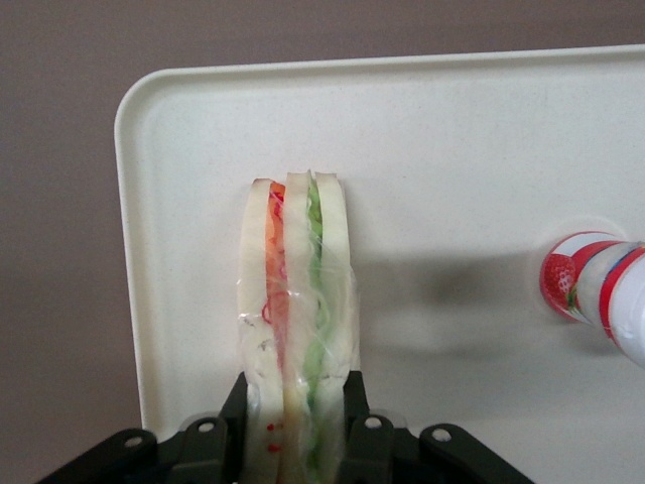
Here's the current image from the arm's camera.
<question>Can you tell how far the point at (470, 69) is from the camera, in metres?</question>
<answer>0.206 m</answer>
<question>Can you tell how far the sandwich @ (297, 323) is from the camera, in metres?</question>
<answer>0.130 m</answer>
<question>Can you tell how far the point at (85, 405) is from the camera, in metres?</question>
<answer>0.245 m</answer>
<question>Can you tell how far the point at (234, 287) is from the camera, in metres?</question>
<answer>0.227 m</answer>
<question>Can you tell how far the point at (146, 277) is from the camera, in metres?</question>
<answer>0.227 m</answer>
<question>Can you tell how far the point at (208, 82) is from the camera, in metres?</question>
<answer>0.214 m</answer>
